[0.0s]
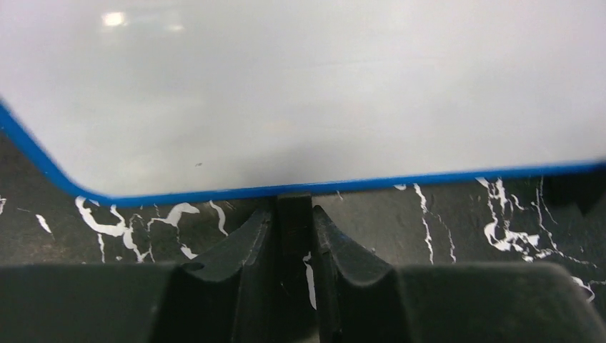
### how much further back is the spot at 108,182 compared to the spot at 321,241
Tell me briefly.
Roughly 43 millimeters.

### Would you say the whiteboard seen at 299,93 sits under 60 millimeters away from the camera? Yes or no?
No.

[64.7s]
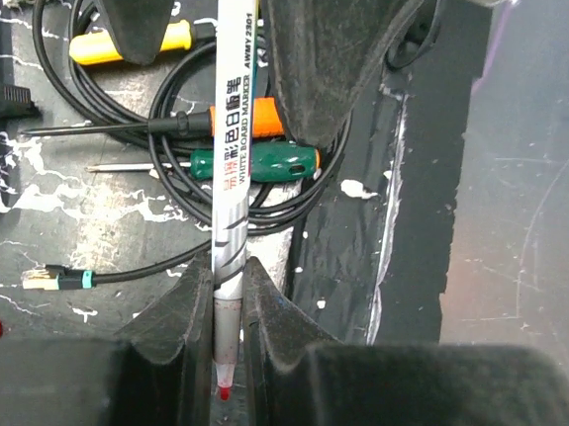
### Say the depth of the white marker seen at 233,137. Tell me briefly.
Somewhere near 112 millimeters.

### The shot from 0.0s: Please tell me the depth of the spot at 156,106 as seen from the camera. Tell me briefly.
125 millimeters.

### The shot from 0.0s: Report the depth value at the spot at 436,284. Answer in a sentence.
It's 33 millimeters away.

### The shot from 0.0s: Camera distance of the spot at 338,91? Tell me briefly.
About 128 millimeters.

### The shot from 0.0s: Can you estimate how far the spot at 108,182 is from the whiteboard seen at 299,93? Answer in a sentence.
That's roughly 99 millimeters.

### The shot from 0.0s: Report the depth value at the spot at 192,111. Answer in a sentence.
It's 129 millimeters away.

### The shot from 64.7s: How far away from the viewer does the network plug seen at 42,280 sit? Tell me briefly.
Around 261 millimeters.

